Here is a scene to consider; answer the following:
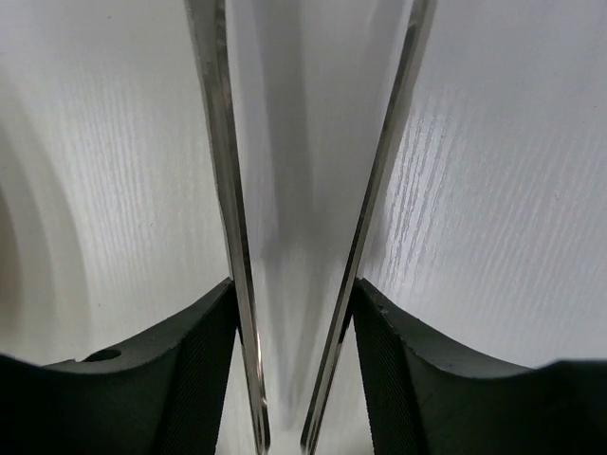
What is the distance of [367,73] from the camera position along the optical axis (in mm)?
126

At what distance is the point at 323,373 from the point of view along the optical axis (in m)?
0.183

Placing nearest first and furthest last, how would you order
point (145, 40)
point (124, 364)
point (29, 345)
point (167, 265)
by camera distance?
1. point (124, 364)
2. point (145, 40)
3. point (167, 265)
4. point (29, 345)

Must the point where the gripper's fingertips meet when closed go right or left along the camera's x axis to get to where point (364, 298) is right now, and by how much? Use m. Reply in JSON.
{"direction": "right", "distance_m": 0.024}

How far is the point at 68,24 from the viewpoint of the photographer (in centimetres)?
12.6

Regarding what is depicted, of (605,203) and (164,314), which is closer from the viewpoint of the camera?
(605,203)

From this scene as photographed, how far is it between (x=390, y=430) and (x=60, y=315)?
0.166 m

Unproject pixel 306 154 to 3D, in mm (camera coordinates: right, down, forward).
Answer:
(1, -28, 139)

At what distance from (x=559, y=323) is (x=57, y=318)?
0.765 ft

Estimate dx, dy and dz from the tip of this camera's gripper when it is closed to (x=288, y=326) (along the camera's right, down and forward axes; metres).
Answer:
(-0.003, 0.024, 0.023)

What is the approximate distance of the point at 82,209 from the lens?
0.155 metres

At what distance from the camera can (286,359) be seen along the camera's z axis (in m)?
0.181

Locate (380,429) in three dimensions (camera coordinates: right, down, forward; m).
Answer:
(0.020, 0.052, 0.096)

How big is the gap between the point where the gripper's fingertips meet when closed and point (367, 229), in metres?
0.036

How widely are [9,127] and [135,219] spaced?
57 mm

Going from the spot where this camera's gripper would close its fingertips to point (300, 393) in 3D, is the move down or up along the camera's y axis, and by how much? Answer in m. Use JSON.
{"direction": "down", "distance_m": 0.063}

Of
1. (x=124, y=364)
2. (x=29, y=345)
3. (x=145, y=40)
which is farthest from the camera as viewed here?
(x=29, y=345)

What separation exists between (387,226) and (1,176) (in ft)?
0.520

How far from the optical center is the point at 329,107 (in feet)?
0.431

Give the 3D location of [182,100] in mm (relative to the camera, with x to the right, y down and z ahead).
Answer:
(-44, -47, 134)

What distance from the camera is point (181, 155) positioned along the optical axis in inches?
5.60

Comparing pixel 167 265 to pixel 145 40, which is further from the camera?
pixel 167 265

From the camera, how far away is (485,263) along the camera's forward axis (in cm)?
15.2

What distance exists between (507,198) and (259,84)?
0.333ft

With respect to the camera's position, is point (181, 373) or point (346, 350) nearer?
point (181, 373)

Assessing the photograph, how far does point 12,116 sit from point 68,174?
2.8cm

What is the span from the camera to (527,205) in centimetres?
14.1
